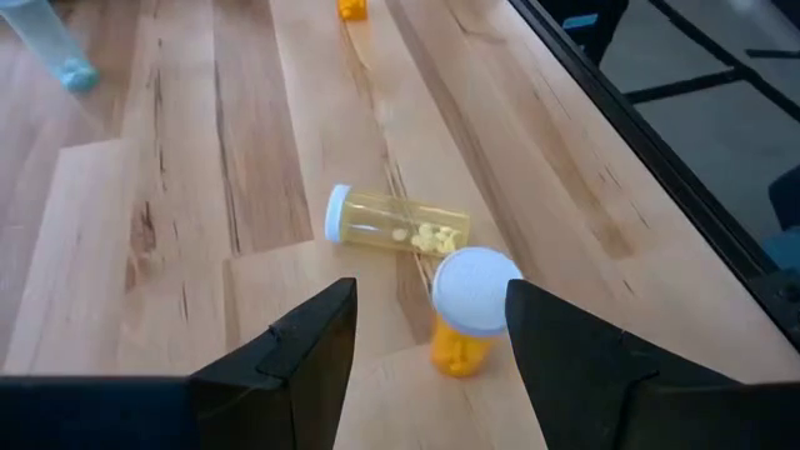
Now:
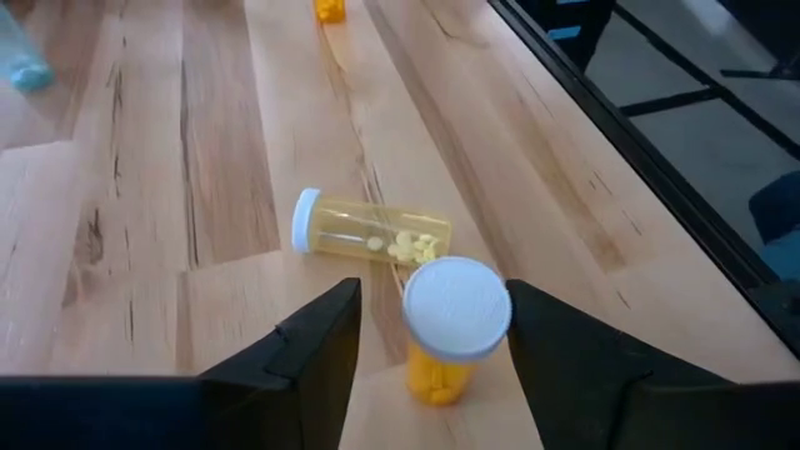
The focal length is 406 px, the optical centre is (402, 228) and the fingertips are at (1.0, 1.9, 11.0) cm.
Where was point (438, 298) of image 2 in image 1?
[463, 283]
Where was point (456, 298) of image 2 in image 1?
[477, 286]
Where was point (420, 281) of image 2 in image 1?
[447, 268]
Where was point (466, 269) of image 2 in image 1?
[486, 258]
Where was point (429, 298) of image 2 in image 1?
[454, 282]
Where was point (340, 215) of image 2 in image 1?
[368, 209]
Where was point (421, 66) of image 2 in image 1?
[440, 63]
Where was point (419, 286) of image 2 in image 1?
[446, 273]
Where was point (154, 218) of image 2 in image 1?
[198, 210]
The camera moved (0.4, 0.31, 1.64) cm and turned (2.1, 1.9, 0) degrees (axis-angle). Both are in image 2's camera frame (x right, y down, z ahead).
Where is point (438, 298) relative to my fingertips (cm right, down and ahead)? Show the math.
Match in image 1: (463, 283)
Lens distortion: small, but the parallax is too slight for a reliable depth
Estimated depth ≈ 9.8 cm
Right of the camera = (x − centre x) × depth / focal length = (438 − 402) × 9.8 / 406 = 0.9 cm
Down from the camera = (y − centre y) × depth / focal length = (298 − 228) × 9.8 / 406 = 1.7 cm
Offset = (right, down, depth) − fingertips = (0.9, 1.7, 9.8) − (1.0, 1.9, 11.0) = (-0.1, -0.2, -1.2) cm
Would closing now pinch that exact spot? yes
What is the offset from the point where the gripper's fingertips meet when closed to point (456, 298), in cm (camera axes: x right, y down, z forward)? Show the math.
Match in image 1: (477, 286)
Lens distortion: small
Corrected for the turn = (477, 286) rotated by (-2.1, -1.9, 0) degrees = (464, 301)
Parallax in x = 464 − 456 = 8 px, too small to triangulate
Estimated depth ≈ 9.8 cm
Right of the camera = (x − centre x) × depth / focal length = (456 − 402) × 9.8 / 406 = 1.3 cm
Down from the camera = (y − centre y) × depth / focal length = (298 − 228) × 9.8 / 406 = 1.7 cm
Offset = (right, down, depth) − fingertips = (1.3, 1.7, 9.8) − (1.0, 1.9, 11.0) = (0.3, -0.2, -1.2) cm
Would closing now pinch that exact spot? yes
